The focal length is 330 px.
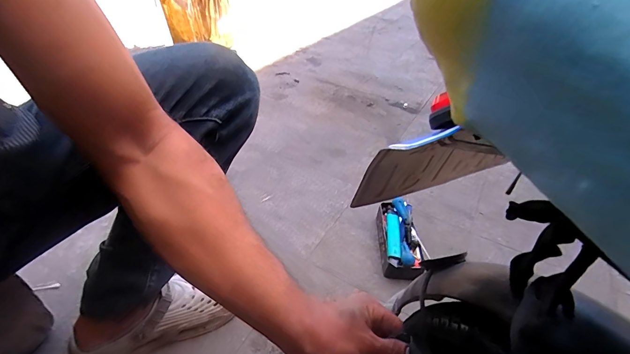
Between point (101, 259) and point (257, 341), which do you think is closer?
point (101, 259)

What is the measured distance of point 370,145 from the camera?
112.6 centimetres

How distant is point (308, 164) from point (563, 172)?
37.28 inches

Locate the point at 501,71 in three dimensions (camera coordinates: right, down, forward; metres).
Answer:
(0.047, -0.027, 0.083)

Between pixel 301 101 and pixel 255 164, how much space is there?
44.8 cm

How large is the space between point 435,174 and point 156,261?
433 millimetres

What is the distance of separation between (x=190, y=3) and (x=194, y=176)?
1417 millimetres

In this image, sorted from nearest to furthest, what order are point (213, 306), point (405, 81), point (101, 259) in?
point (101, 259) < point (213, 306) < point (405, 81)

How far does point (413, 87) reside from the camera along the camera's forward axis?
4.839 ft

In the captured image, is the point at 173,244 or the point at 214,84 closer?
the point at 173,244

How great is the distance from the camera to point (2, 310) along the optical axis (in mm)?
489

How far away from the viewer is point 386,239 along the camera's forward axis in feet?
2.38

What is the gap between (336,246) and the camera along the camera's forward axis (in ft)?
2.58

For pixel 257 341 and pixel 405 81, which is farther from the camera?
pixel 405 81

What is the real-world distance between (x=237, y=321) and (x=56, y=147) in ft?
1.39

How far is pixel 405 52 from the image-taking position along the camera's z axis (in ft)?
5.77

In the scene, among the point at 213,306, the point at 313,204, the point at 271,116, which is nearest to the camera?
the point at 213,306

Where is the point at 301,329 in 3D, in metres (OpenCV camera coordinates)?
(-0.013, 0.152, 0.329)

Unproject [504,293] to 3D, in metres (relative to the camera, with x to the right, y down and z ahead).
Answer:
(0.161, 0.099, 0.281)

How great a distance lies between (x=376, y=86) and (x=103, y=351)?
141.1cm

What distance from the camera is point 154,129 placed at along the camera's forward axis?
321 mm

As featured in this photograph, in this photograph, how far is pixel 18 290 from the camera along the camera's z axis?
504 mm

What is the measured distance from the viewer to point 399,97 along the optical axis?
1.46 m
